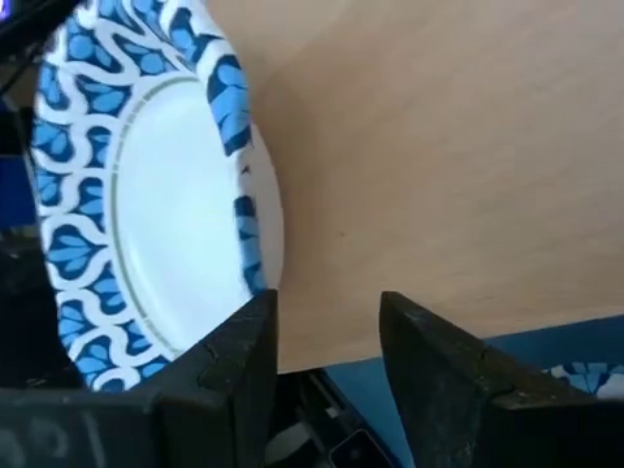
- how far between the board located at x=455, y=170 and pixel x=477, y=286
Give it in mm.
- It comes to 32 mm.
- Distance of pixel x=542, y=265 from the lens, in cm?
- About 10.5 cm from the camera.
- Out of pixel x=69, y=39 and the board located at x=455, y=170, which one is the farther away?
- Looks like pixel x=69, y=39.
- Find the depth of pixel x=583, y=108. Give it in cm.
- The camera is 9.4 cm from pixel x=583, y=108.
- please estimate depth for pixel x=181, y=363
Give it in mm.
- Pixel x=181, y=363 sits about 66 mm away.
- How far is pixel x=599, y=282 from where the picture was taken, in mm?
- I'd estimate 98 mm.
